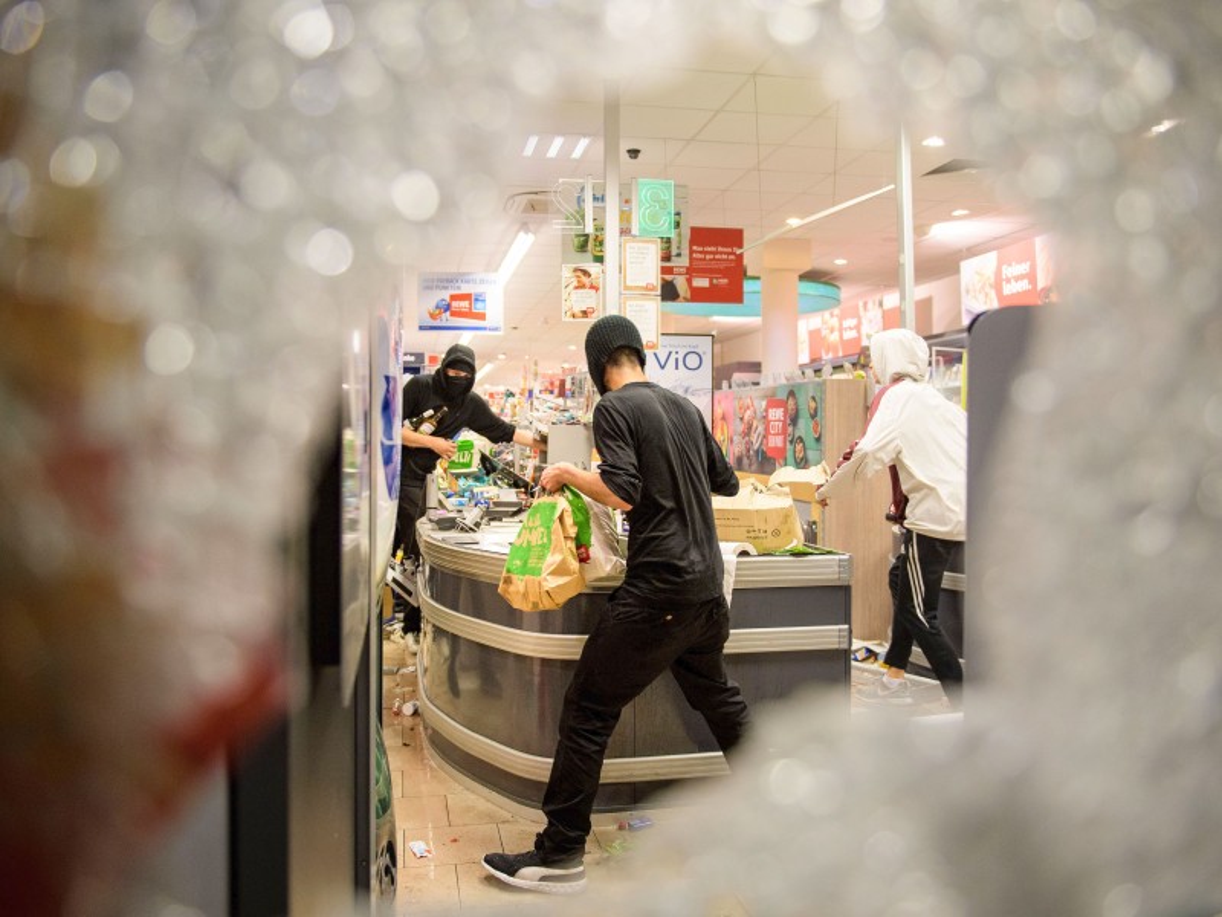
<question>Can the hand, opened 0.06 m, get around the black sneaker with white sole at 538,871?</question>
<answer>No.</answer>
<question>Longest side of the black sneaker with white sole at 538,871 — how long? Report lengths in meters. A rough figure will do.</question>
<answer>0.3 m.</answer>
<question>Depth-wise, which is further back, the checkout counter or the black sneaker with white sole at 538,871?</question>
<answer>The checkout counter.</answer>
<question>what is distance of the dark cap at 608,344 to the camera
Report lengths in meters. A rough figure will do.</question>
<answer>3.7 m.</answer>
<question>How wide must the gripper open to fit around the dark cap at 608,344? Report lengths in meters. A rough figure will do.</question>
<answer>0.2 m.</answer>
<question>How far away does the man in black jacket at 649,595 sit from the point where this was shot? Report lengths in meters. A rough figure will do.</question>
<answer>3.5 m.</answer>
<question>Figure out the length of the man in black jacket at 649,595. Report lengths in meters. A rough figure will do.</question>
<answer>1.7 m.</answer>
